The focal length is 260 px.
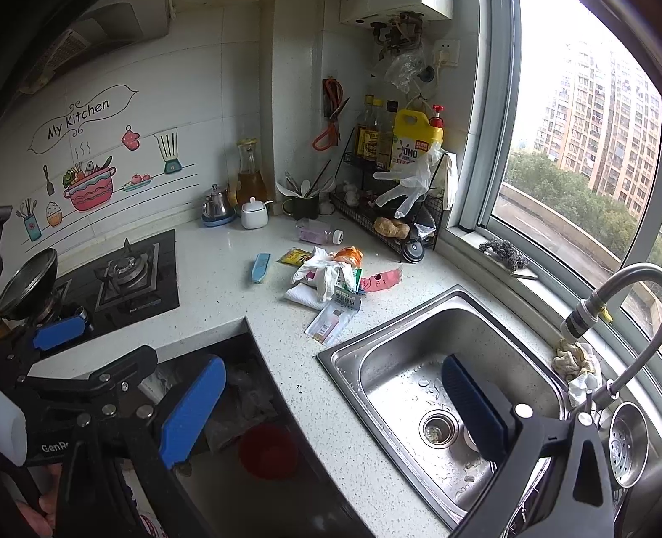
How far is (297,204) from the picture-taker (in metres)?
0.785

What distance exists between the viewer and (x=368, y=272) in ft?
2.004

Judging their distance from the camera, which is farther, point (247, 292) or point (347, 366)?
point (247, 292)

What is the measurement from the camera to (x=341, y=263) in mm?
532

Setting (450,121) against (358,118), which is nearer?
(450,121)

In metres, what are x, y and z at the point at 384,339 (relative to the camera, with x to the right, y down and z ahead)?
(0.097, 0.128, 0.447)

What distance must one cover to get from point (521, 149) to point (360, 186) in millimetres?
597

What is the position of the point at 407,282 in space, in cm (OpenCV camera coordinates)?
(18.2, 3.0, 58.6)

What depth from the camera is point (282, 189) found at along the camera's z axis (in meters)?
0.749

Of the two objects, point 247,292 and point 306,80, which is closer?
point 247,292

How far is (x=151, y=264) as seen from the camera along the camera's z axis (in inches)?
22.90

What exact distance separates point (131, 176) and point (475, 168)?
1050 mm

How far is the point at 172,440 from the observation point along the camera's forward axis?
0.060m

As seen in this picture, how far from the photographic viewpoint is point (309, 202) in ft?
2.559

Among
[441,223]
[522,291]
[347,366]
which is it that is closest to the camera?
[347,366]

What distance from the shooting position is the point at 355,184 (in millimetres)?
913

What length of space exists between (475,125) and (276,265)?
0.625 m

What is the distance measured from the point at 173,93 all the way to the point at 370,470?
1029 mm

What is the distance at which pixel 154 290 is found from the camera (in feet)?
1.667

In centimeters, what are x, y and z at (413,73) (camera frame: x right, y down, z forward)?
(20.2, -49.0, 47.2)

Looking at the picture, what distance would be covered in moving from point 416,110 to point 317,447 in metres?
0.766

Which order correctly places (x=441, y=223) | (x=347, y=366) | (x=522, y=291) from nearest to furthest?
(x=347, y=366) < (x=522, y=291) < (x=441, y=223)

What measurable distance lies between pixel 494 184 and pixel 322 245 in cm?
51.0
